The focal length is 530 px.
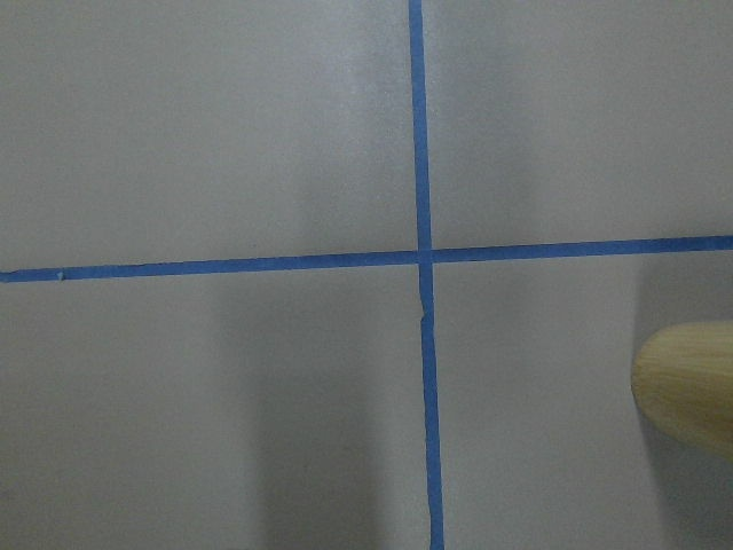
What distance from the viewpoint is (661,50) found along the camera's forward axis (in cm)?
39.1

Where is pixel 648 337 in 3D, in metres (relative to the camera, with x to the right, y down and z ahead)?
(0.199, 0.046, 0.376)

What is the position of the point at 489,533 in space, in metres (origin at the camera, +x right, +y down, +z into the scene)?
(0.086, 0.185, 0.376)

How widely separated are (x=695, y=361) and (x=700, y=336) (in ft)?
0.084

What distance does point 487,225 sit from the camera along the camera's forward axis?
0.393 metres

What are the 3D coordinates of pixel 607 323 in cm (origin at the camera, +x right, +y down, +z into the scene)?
(17.1, 3.6, 37.9)

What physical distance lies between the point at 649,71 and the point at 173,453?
0.456 meters

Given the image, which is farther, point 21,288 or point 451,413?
point 21,288

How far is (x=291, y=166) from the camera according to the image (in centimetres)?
41.0

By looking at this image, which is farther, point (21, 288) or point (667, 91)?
point (21, 288)

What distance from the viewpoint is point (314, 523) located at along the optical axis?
0.388 metres

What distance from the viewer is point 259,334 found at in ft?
1.321

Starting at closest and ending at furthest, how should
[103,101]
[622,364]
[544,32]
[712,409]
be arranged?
1. [712,409]
2. [622,364]
3. [544,32]
4. [103,101]

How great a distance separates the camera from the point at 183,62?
1.398 feet

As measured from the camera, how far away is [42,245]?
1.395 feet

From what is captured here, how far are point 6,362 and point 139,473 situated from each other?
0.141m

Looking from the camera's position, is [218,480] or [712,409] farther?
[218,480]

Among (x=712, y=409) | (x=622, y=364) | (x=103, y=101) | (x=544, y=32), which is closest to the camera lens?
(x=712, y=409)

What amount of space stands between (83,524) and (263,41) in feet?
1.313

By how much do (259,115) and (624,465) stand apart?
1.225 ft

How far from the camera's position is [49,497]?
1.340ft

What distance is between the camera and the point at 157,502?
1.312 feet

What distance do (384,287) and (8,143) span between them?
33.3 cm
